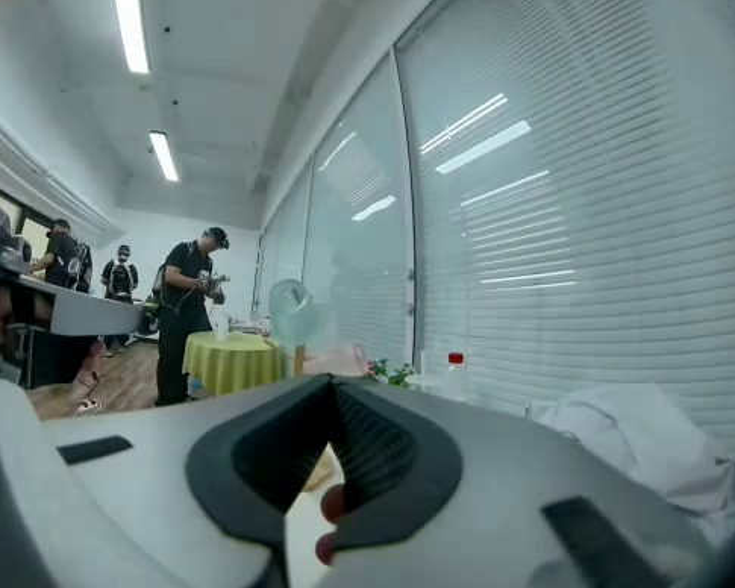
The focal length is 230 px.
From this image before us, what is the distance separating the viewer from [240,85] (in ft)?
5.58

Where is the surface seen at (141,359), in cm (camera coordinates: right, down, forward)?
(-318.6, 111.4, 237.3)

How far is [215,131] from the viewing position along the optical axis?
234.1 cm

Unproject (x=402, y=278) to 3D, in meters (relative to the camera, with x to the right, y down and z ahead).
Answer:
(0.118, -0.052, 0.778)

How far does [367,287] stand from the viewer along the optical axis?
3.102ft

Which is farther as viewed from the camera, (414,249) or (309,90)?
(309,90)

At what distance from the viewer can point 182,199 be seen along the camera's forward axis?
132.02 inches

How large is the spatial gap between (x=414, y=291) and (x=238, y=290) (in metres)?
4.18

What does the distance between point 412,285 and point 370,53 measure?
1409mm

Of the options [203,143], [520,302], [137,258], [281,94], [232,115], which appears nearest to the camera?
[520,302]

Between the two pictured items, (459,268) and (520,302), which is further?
(459,268)

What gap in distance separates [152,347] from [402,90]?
4.97 meters

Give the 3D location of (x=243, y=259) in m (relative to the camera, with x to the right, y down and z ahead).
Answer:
(-2.431, -0.624, 4.034)

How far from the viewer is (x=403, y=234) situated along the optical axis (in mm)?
778

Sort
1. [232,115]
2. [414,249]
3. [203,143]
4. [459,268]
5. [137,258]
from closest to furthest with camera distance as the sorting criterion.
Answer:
[459,268] < [414,249] < [232,115] < [203,143] < [137,258]

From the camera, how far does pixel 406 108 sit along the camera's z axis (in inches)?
30.16

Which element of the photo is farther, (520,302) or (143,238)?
(143,238)

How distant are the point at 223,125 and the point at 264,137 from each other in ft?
2.12

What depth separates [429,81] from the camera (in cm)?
65.4

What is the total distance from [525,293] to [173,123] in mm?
4130

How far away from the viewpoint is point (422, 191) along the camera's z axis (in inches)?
28.39

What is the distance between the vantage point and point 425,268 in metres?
0.71

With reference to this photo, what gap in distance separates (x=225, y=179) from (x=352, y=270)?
4284 mm
